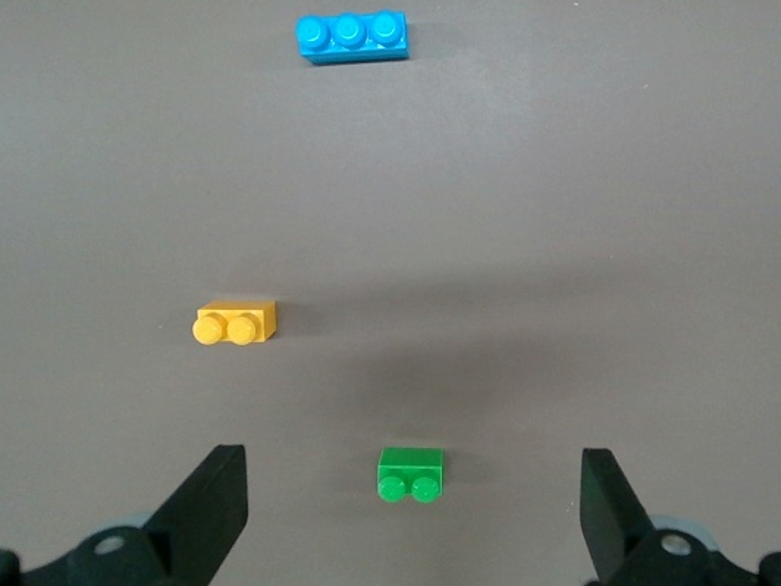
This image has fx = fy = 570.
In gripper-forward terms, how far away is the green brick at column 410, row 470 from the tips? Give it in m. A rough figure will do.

0.37 m

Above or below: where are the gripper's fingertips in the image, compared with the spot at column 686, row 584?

above

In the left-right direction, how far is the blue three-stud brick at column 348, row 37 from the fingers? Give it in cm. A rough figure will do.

8 cm to the left

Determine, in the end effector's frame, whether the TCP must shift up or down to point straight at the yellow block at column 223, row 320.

down

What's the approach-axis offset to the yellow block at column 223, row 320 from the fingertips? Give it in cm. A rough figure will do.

36 cm

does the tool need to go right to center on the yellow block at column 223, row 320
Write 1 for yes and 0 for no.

0

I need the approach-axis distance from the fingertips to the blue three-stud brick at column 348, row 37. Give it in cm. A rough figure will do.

34 cm

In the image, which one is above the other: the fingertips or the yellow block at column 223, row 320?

the yellow block at column 223, row 320

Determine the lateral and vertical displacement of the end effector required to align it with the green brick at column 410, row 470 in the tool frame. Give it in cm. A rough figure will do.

3 cm to the left / 19 cm down

